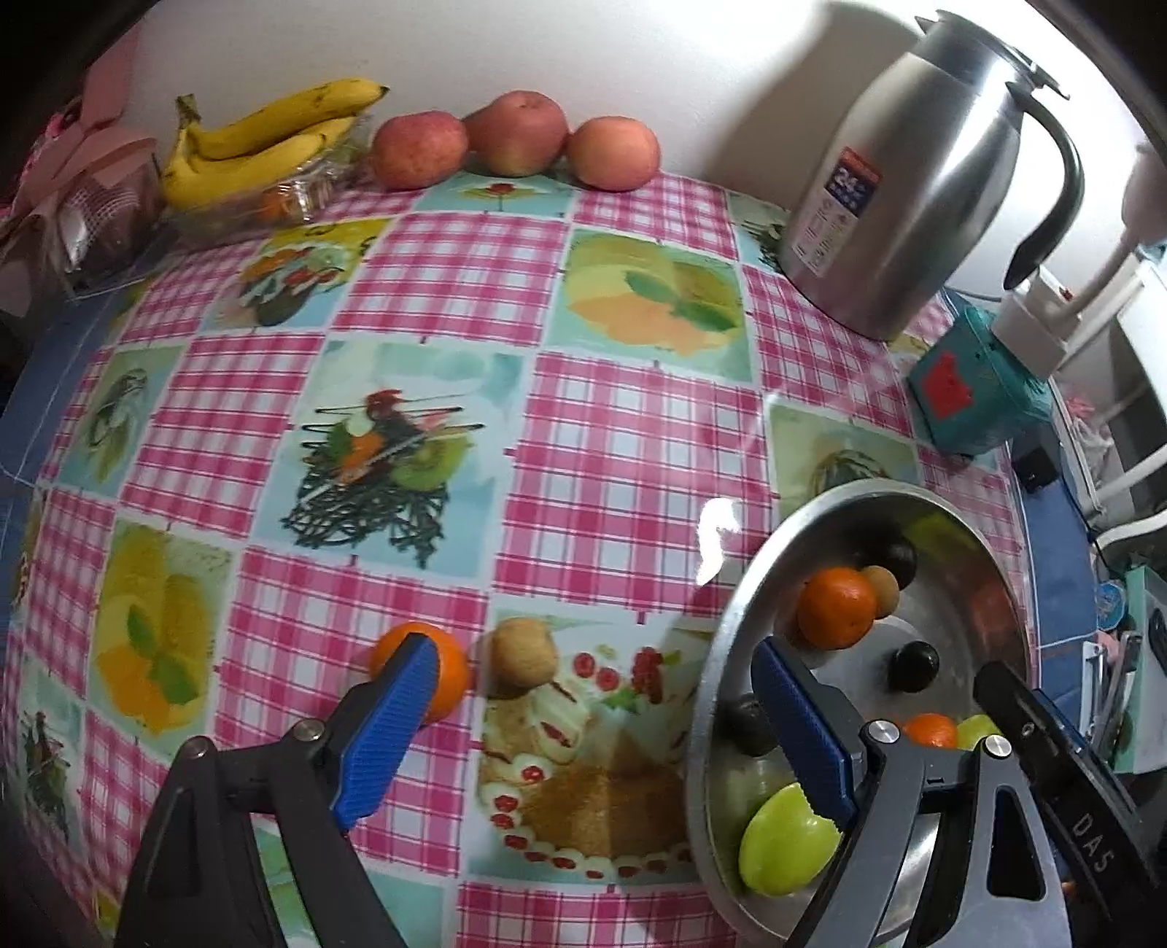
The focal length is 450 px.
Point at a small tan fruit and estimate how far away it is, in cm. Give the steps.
Position in the image: (524, 656)
Endpoints: (490, 653), (557, 653)
Size in pixels = 557 − 490 = 67 px
True size ≈ 2.4 cm
Distance = focal length × true size / size in pixels = 450 × 2.4 / 67 = 16.1 cm
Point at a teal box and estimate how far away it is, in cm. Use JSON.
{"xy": [946, 383], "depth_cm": 22.0}
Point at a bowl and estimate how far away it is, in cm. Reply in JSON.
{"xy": [958, 604], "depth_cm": 19.4}
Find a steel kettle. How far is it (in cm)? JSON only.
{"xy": [897, 215], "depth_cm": 18.1}
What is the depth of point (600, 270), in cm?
24.6
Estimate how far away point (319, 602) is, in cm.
16.2
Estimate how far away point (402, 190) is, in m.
0.270
